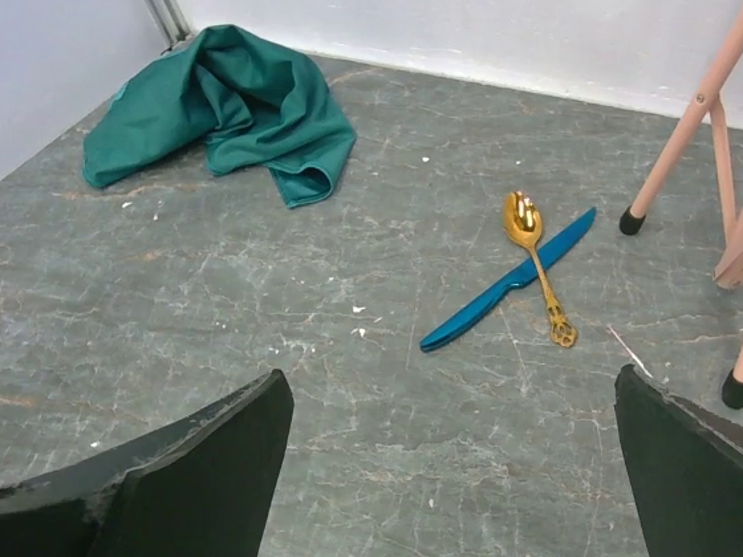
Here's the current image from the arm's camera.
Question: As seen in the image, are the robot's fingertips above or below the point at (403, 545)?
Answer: In the image, the robot's fingertips are above the point at (403, 545).

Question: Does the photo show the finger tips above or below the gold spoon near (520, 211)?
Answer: The finger tips appear below the gold spoon near (520, 211) in the photo.

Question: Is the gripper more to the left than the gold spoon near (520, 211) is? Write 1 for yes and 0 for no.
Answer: 1

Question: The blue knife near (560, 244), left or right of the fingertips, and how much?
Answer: With respect to the gripper tips, the lateral displacement of the blue knife near (560, 244) is 0.093 metres right.

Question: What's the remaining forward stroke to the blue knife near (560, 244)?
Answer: The blue knife near (560, 244) lies ahead of the gripper tips, along the gripper axis, by 0.292 metres.

